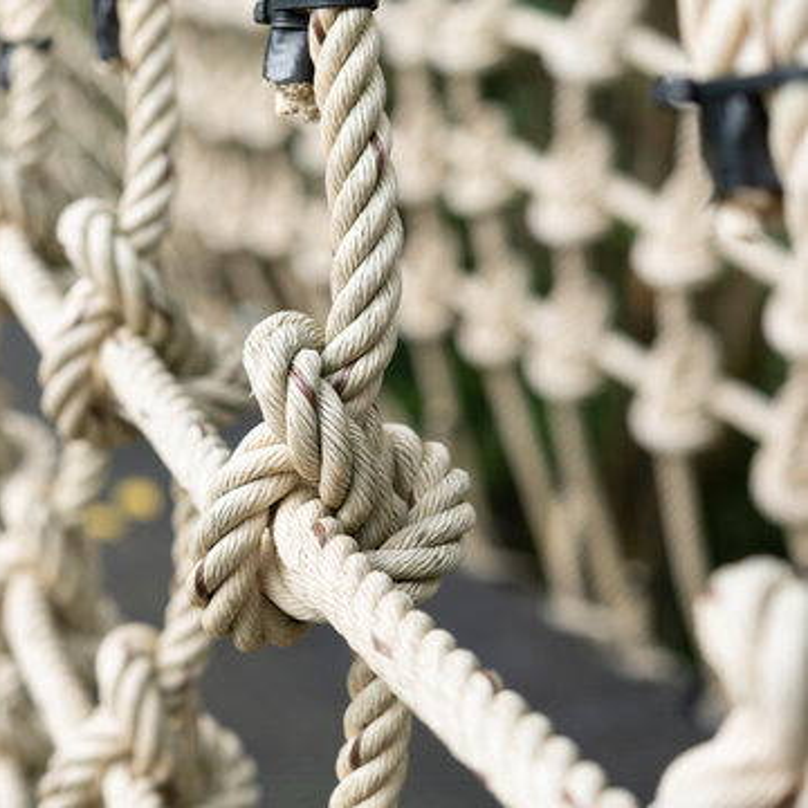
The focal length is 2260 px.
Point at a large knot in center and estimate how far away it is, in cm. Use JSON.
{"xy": [281, 470], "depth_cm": 58.1}
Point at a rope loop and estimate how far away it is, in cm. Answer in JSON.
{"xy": [102, 317], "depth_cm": 72.7}
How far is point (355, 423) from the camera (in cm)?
57.5
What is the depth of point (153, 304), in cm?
71.4
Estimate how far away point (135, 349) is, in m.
0.714
